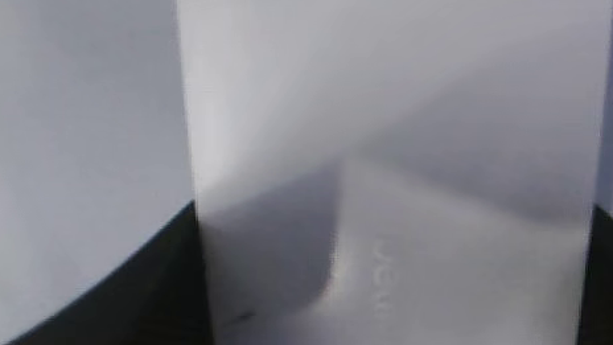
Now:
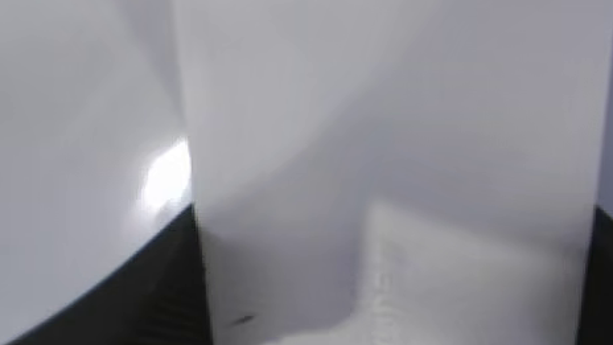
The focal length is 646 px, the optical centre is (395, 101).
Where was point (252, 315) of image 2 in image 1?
moved
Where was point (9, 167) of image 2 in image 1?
out of view
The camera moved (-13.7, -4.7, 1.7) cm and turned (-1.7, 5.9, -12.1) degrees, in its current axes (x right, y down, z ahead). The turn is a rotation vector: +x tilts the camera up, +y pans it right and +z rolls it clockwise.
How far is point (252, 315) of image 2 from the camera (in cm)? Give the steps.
In image 1: it moved, so can't triangulate
Depth by eye ≈ 10.5 cm
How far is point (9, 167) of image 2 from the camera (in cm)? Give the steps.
In image 1: out of view, so can't triangulate
Depth by eye ≈ 14.1 cm
